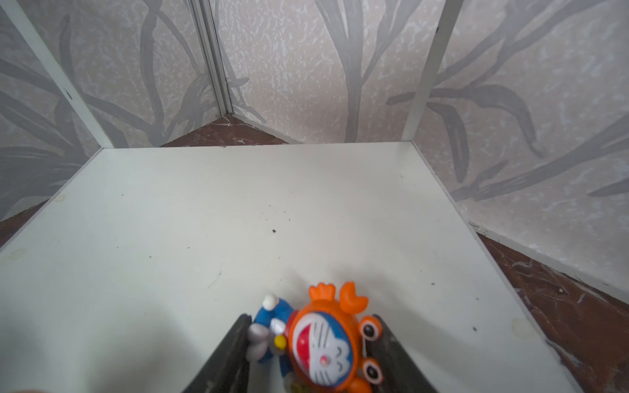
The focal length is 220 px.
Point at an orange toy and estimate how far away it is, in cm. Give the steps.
Position in the image: (326, 332)
Edge pixels: (287, 337), (378, 337)
Size in pixels = 378 - 287 = 91 px
Physical size ≈ 3.3 cm
Depth = focal length × physical size / size in pixels = 220 × 3.3 / 91 = 8.0 cm
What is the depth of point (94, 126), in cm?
19.1
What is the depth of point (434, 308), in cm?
11.1
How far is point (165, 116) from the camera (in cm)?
54.4
